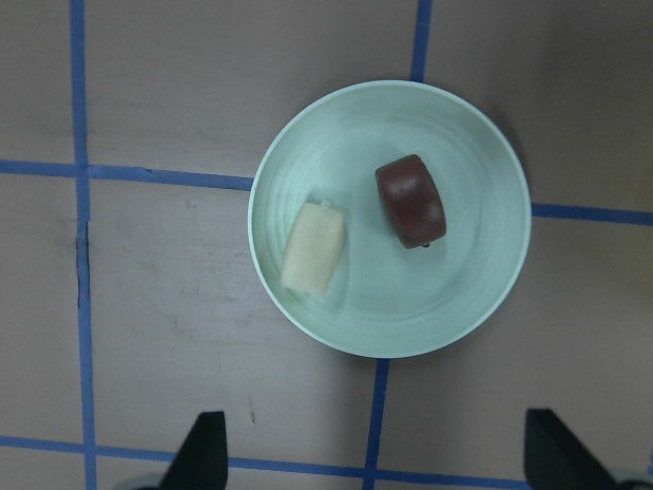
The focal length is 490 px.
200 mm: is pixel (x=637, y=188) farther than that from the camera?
yes
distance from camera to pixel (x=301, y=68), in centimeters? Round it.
approx. 34 cm
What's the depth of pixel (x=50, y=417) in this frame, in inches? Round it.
approx. 16 in
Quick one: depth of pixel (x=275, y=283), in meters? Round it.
approx. 0.36 m
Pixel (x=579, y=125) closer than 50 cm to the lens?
yes
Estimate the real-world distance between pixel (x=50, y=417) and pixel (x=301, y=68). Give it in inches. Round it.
approx. 14 in
